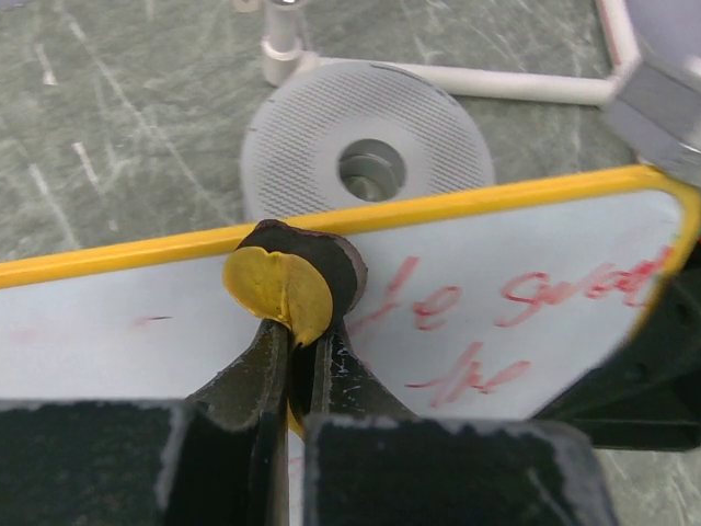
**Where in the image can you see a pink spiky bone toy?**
not in this picture

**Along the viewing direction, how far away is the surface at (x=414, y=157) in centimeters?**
37.8cm

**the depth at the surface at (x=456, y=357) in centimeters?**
18.4cm

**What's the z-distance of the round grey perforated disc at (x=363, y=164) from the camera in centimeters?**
38.9cm

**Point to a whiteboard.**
(x=539, y=318)

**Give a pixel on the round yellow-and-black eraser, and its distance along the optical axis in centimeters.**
(x=291, y=283), 11.7cm

